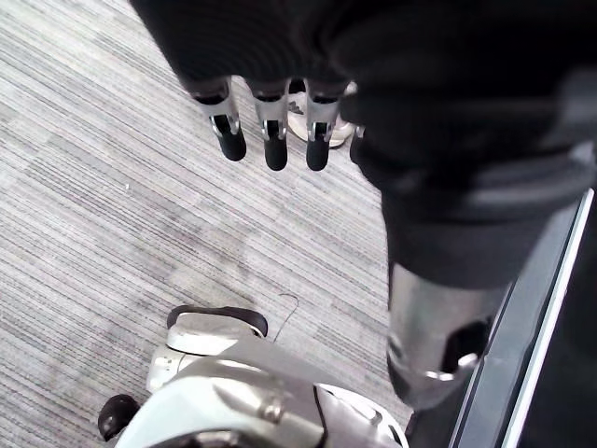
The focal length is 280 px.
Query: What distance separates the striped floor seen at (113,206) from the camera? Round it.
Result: About 55 cm.
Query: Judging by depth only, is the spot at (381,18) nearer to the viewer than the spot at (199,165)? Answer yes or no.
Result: Yes.
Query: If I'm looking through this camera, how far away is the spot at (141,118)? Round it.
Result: About 59 cm.
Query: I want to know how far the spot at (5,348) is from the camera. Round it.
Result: About 48 cm.
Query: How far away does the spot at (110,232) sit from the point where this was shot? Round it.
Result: About 54 cm.
